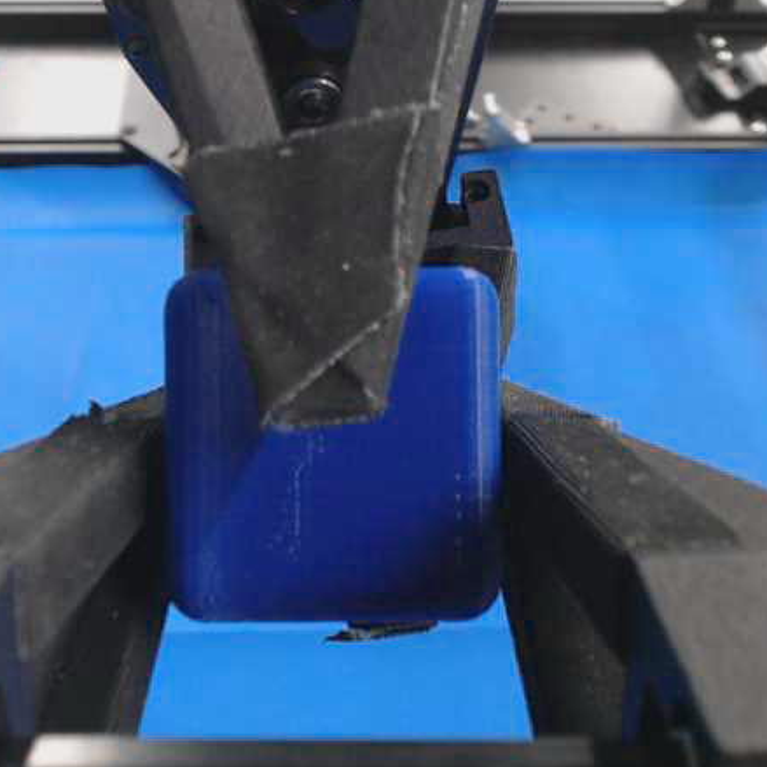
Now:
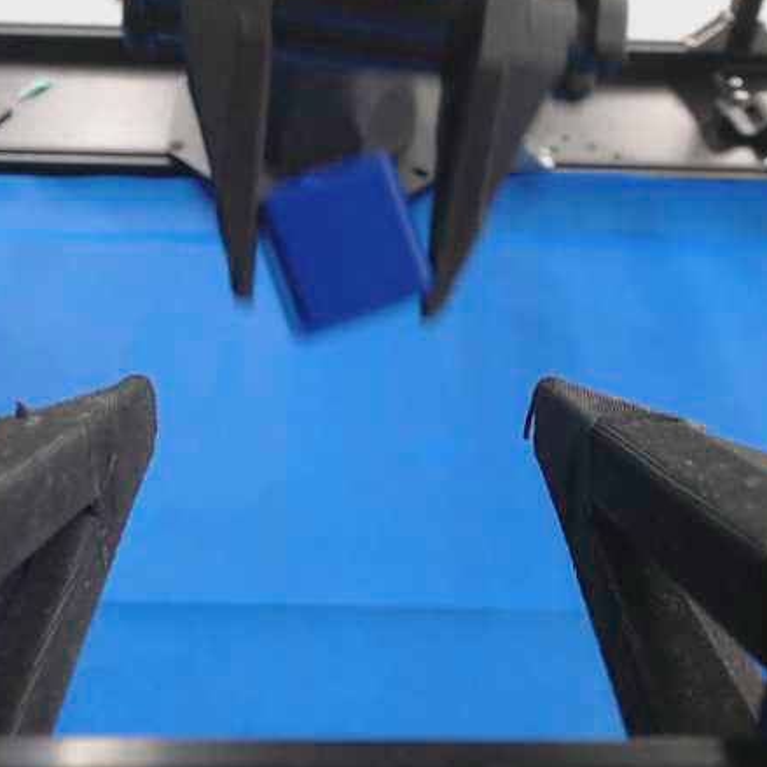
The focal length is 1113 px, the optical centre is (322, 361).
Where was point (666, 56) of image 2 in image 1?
[646, 17]
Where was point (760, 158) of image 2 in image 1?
[746, 124]
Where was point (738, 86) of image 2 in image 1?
[721, 47]
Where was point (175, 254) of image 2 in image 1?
[131, 248]
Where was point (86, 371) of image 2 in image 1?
[38, 380]
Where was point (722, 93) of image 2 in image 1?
[705, 55]
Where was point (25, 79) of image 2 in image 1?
out of view
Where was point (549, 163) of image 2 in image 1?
[524, 137]
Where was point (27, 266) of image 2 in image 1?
out of view
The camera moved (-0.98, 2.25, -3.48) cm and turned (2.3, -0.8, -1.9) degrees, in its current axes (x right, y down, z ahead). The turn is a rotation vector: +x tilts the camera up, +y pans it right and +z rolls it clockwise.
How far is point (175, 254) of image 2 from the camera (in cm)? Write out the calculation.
Same point in image 1: (131, 248)
Lens distortion: small
Corrected for the turn = (131, 248) rotated by (-2.3, 0.8, 1.9) degrees = (151, 287)
Disparity in y = 287 - 254 = 33 px
Pixels from centre = 287 - 361 = -74 px
Depth = (focal length * move down - pixels from centre * move ahead) / disparity = (1113 * 2.25 - (-74) * (-3.48)) / 33 = (2504.25 - 257.52) / 33 = 2246.73 / 33 = 68.1 cm
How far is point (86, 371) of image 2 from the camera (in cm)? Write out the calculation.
Same point in image 1: (38, 380)
Lens distortion: small
Corrected for the turn = (38, 380) rotated by (-2.3, 0.8, 1.9) degrees = (53, 415)
Disparity in y = 415 - 371 = 44 px
Pixels from centre = 415 - 361 = 54 px
Depth = (focal length * move down - pixels from centre * move ahead) / disparity = (1113 * 2.25 - 54 * (-3.48)) / 44 = (2504.25 - (-187.92)) / 44 = 2692.17 / 44 = 61.2 cm
